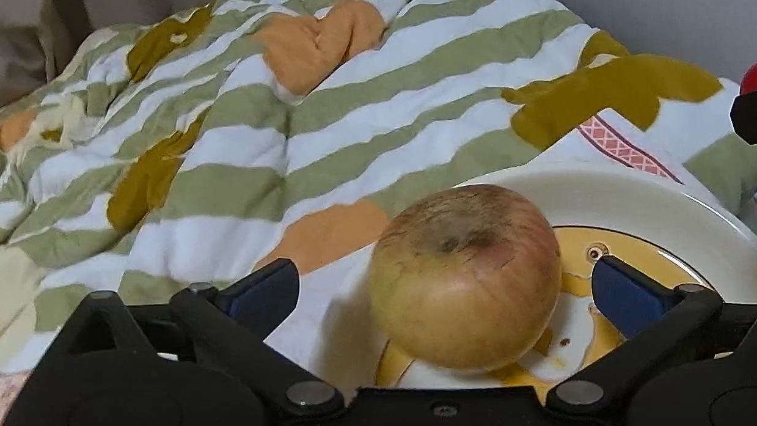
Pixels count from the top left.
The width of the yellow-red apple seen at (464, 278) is 68 millimeters.
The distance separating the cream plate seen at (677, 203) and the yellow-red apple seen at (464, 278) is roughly 115 millimeters.
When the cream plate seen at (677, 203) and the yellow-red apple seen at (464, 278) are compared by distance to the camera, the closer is the yellow-red apple.
